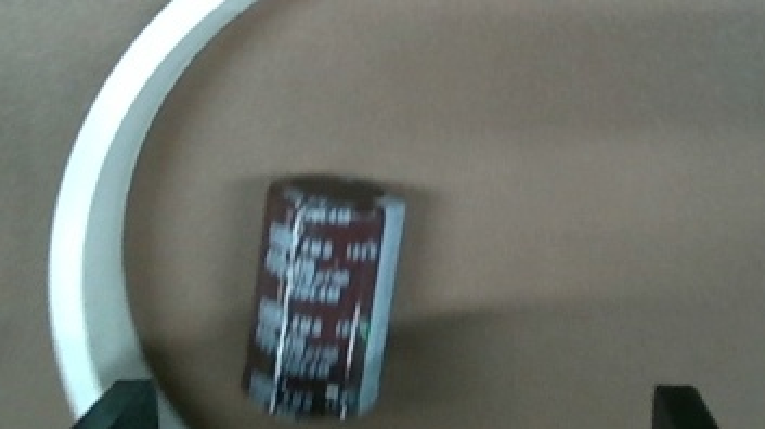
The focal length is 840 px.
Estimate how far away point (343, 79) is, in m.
0.193
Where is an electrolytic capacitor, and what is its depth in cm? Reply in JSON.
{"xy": [326, 293], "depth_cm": 17.1}
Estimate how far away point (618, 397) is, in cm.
20.7
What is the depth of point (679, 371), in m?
0.207
